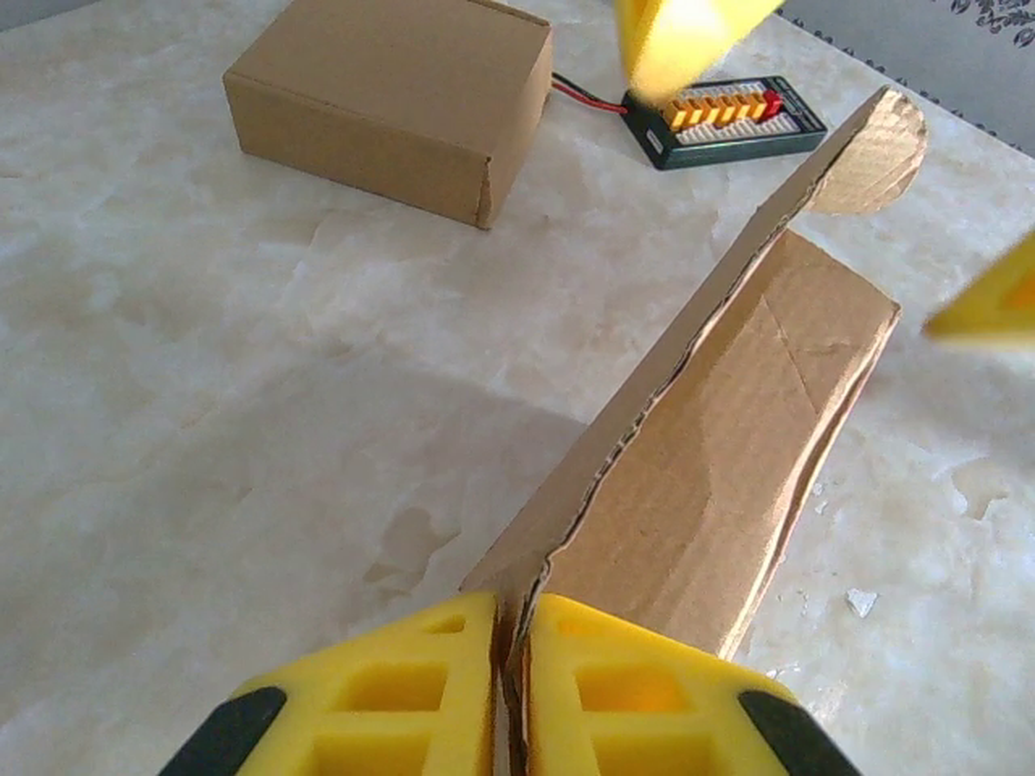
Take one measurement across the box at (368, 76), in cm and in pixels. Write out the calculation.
Actual size ≈ 17.2 cm
Endpoints: (256, 41), (535, 130)
Size in the image = √((535 − 256)² + (130 − 41)²) = 293 px
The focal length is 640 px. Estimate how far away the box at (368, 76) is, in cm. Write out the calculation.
Distance = focal length × actual size / size in the image = 640 × 17.2 / 293 = 37.6 cm
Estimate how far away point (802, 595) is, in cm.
29.7
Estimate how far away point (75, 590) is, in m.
0.249
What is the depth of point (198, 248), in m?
0.343
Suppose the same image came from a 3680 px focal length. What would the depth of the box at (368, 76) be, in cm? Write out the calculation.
Distance = focal length × actual size / size in the image = 3680 × 17.2 / 293 = 216.0 cm
